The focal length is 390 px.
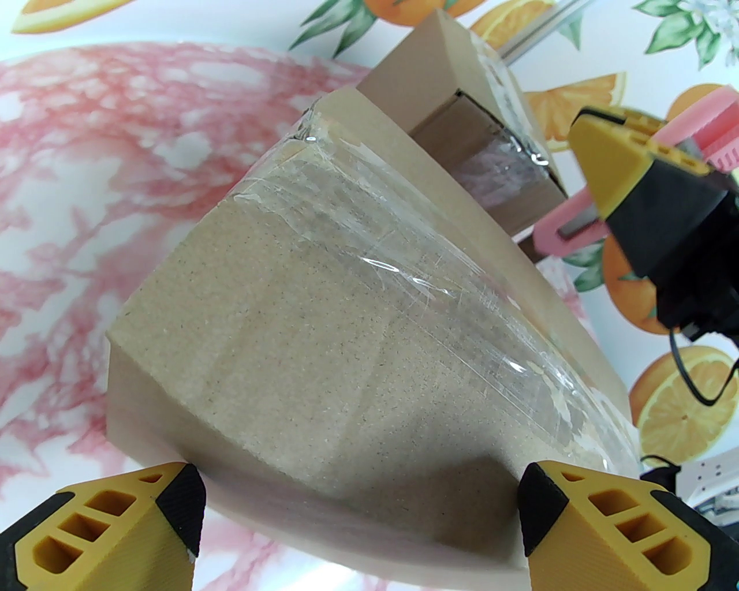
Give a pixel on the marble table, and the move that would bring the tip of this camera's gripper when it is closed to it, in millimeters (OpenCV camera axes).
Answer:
(114, 173), offset (-172, -136, 136)

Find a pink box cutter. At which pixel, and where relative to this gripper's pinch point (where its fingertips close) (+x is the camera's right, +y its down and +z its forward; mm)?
[550,229], offset (99, -79, 82)

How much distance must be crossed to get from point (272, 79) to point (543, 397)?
406 mm

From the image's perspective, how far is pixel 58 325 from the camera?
0.173 m

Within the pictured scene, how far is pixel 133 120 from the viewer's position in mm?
252

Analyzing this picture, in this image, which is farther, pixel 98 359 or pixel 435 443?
pixel 98 359

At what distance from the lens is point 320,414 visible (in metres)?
0.078

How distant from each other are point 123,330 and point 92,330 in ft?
0.553

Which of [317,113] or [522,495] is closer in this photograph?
[522,495]

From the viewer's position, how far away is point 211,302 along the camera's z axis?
0.242 ft

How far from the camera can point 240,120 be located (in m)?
0.321

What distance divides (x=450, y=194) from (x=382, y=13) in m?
0.474

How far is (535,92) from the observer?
634mm

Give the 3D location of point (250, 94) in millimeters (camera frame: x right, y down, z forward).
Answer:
(-110, -205, 343)

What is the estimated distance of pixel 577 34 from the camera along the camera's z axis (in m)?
0.522

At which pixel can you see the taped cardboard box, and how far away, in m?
(324, 324), 0.086 m

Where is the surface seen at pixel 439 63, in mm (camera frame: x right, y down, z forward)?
(59, -172, 242)

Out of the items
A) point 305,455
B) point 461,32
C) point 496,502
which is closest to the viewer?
point 305,455

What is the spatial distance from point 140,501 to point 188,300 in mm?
46

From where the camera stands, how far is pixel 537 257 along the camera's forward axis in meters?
0.191
